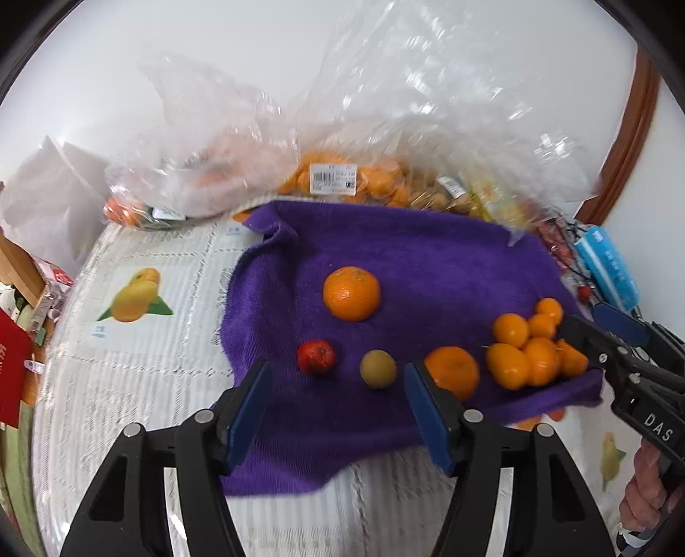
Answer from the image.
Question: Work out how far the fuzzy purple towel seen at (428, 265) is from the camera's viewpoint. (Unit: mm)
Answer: Depth: 254 mm.

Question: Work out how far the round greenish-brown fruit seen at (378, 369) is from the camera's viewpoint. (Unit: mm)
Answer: Depth: 163 mm.

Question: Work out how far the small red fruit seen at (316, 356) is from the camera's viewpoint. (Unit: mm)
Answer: Depth: 163 mm.

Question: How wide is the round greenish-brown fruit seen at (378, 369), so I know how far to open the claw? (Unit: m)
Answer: Something like 0.024 m.

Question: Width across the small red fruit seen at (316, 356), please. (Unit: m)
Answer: Somewhere near 0.025 m.

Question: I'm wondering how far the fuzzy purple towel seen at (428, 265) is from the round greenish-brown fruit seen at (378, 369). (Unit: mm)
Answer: About 137 mm.

